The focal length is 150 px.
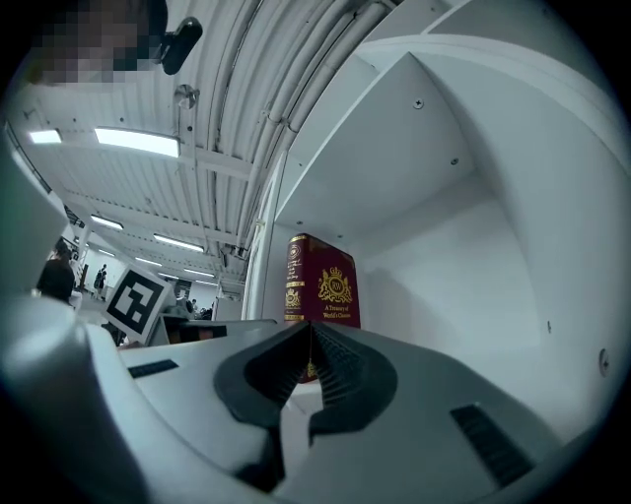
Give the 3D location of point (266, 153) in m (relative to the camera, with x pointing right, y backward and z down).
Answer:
(-0.398, -1.073, -0.804)

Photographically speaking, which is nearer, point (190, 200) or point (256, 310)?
point (256, 310)

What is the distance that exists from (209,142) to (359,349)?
2033 millimetres

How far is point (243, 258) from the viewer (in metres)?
3.07

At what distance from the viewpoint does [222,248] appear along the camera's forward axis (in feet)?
10.83

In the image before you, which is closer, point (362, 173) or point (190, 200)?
point (362, 173)

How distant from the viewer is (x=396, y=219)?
0.32 metres

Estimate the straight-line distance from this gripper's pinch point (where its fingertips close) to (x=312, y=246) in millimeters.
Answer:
155

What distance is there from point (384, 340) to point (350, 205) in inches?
10.51

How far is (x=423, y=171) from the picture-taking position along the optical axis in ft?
0.66

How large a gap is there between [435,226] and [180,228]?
3.89 meters

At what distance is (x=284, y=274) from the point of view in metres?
0.33

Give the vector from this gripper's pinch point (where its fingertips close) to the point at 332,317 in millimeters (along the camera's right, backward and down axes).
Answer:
(36, -123, 58)

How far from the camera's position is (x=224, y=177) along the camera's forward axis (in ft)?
5.58

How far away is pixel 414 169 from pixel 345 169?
118 mm

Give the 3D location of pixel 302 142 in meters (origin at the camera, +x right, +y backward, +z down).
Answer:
(-0.044, -0.447, -0.373)

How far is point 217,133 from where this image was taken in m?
1.17

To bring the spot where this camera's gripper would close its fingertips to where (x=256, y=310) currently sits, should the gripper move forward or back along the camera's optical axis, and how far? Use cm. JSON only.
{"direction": "forward", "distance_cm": 16.3}

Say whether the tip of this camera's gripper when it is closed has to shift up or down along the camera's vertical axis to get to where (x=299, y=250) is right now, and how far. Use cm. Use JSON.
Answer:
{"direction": "up", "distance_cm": 5.2}

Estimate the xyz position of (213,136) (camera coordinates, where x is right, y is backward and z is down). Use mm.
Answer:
(-1066, -1154, -1198)

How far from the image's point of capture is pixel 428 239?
9.89 inches

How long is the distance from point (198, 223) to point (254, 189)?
6.931 feet

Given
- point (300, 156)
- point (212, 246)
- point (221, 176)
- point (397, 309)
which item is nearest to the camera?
point (397, 309)

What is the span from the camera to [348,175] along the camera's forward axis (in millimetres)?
230

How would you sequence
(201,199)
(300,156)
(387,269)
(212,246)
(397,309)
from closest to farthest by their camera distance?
1. (397,309)
2. (387,269)
3. (300,156)
4. (201,199)
5. (212,246)

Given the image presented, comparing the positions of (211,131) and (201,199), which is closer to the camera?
(211,131)

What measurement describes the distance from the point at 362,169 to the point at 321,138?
1.074 feet
